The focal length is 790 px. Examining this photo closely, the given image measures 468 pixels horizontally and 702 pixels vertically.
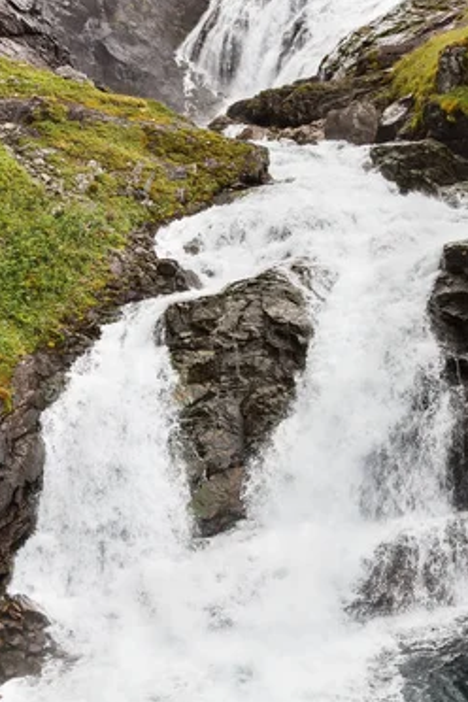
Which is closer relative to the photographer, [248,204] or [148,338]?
[148,338]

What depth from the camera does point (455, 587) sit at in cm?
1454

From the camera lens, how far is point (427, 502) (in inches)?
617

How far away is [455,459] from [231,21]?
1299 inches

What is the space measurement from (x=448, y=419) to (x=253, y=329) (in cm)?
466

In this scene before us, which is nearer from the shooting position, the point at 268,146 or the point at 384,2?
the point at 268,146

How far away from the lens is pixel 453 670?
12786 mm

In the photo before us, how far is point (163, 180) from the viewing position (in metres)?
23.9

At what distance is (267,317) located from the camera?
17.9 meters

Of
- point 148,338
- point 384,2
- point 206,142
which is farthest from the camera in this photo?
point 384,2

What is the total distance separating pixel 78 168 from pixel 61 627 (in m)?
13.3

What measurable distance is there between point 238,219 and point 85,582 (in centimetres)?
1140

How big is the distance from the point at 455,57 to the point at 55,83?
44.2 feet

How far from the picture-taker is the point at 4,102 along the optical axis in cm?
2438

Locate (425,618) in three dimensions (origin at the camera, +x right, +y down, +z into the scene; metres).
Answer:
(3.43, 4.77, 14.23)

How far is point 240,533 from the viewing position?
15553 mm

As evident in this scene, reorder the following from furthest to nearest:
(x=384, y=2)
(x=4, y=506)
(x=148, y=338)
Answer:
(x=384, y=2) → (x=148, y=338) → (x=4, y=506)

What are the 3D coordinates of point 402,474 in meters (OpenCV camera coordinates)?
(3.39, 2.47, 15.89)

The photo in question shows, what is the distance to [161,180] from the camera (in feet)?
78.3

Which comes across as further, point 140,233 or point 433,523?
point 140,233

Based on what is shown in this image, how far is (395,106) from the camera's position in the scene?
2745cm

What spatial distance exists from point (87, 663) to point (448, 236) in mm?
13252

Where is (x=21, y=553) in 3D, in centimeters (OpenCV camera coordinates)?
(-399, 381, 1487)
